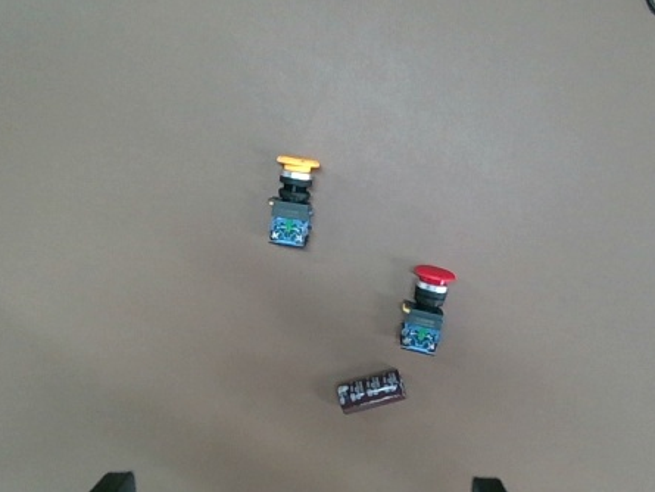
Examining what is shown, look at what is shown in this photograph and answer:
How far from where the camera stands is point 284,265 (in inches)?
21.58

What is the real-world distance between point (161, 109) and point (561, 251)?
0.396m

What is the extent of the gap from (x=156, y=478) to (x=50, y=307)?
205mm

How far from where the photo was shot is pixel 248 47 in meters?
0.532

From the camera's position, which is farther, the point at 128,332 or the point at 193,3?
the point at 128,332

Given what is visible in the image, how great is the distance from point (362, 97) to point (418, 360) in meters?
0.252

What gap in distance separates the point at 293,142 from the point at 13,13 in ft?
0.936

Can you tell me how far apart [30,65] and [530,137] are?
469 millimetres

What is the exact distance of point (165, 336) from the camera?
0.566m

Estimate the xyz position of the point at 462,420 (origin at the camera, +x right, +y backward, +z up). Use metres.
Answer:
(0.133, -0.547, -0.172)

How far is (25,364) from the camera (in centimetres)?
58.2

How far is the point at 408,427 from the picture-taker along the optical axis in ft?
1.811

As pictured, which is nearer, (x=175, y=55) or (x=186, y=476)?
(x=175, y=55)

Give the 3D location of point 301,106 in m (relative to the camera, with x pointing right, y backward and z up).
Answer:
(-0.024, -0.533, 0.127)

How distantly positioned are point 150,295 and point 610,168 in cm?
44.9

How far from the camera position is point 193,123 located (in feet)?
1.781

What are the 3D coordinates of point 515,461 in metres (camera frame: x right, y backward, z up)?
(0.187, -0.545, -0.214)

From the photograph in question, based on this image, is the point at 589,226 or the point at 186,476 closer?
the point at 589,226

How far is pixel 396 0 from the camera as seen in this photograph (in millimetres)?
516

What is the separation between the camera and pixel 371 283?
54.2 centimetres

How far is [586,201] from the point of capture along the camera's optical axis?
0.517 metres
